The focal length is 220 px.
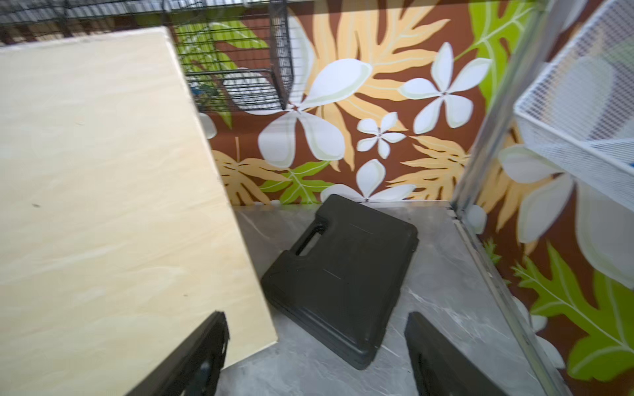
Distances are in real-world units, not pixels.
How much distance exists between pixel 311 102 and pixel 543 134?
32.9 centimetres

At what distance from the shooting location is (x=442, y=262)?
0.42 meters

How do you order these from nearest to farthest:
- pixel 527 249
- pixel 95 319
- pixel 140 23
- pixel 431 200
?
pixel 95 319 < pixel 140 23 < pixel 527 249 < pixel 431 200

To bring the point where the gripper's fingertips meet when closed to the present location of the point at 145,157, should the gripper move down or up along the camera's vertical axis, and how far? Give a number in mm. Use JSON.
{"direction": "up", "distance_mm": 79}

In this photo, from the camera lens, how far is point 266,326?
0.835 feet

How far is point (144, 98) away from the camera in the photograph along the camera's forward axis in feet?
0.53

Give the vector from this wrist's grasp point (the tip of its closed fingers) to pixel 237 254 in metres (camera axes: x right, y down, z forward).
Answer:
(-0.077, 0.001, 0.123)

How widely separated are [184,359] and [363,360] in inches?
10.70

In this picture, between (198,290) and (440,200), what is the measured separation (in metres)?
0.56

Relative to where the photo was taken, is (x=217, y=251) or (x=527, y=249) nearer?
(x=217, y=251)

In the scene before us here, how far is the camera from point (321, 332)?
12.01 inches

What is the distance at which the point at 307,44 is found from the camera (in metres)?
0.36

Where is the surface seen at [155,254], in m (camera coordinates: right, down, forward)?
(-0.139, 0.046, 0.192)

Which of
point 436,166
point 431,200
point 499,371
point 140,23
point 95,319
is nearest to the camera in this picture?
point 95,319

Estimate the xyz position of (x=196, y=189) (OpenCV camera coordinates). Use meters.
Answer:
(-0.101, -0.006, 0.189)

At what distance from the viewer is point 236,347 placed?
24.8 centimetres

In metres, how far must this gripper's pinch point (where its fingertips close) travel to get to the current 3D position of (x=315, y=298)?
0.24

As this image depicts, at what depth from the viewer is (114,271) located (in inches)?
7.26

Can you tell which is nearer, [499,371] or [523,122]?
[523,122]

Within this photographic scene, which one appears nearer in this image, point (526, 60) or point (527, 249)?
point (526, 60)

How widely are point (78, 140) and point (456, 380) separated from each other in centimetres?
24.0

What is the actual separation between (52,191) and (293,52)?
34.2cm

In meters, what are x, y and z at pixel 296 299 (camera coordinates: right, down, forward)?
(-0.028, 0.138, 0.323)

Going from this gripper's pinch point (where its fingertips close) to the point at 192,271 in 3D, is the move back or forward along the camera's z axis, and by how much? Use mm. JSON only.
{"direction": "forward", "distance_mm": 112}

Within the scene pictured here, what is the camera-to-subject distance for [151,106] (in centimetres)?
16.3

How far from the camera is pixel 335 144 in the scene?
476 millimetres

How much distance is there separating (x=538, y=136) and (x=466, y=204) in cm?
37.0
